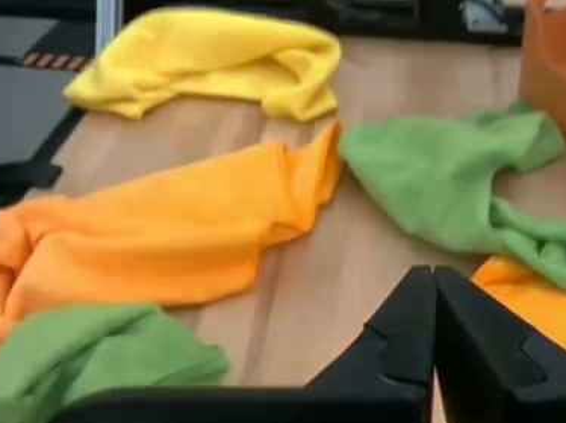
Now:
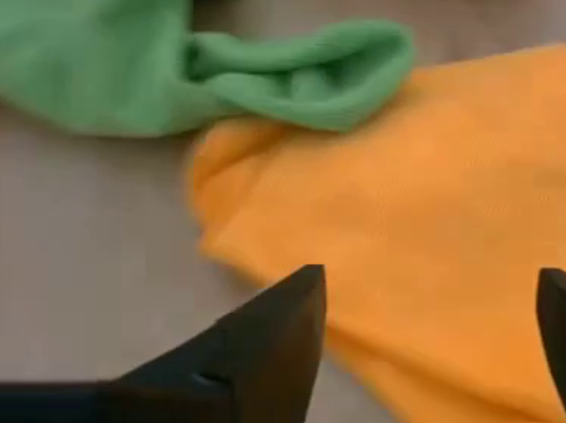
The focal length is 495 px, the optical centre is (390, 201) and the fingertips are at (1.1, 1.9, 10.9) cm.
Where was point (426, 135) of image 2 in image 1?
out of view
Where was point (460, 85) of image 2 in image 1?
out of view
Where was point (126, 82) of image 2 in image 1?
[449, 212]
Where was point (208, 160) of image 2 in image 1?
[483, 276]
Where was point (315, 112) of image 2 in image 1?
[559, 273]
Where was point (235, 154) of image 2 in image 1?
[499, 279]
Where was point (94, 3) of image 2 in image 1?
[451, 169]
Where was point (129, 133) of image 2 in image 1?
[439, 243]
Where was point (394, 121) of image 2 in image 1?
out of view
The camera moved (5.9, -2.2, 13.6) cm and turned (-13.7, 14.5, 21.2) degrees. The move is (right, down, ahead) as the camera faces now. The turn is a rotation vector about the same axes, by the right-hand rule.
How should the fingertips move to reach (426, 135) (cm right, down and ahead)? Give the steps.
Same point in image 1: out of view, so can't triangulate
Depth ~ 22.7 cm
Right of the camera = (x - centre x) * depth / focal length = (426 - 390) * 22.7 / 495 = 1.7 cm
Down from the camera = (y - centre y) * depth / focal length = (135 - 201) * 22.7 / 495 = -3.0 cm
From the fingertips = (right, down, depth) - fingertips = (1.7, -3.0, 22.7) - (1.1, 1.9, 10.9) = (0.6, -4.9, 11.8) cm
Between the fingers? no
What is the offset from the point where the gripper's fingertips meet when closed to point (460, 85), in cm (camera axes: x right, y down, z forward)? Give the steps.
Same point in image 1: out of view, so can't triangulate
Depth ~ 24.6 cm
Right of the camera = (x - centre x) * depth / focal length = (460 - 390) * 24.6 / 495 = 3.5 cm
Down from the camera = (y - centre y) * depth / focal length = (85 - 201) * 24.6 / 495 = -5.8 cm
From the fingertips = (right, down, depth) - fingertips = (3.5, -5.8, 24.6) - (1.1, 1.9, 10.9) = (2.4, -7.7, 13.7) cm
Between the fingers? no
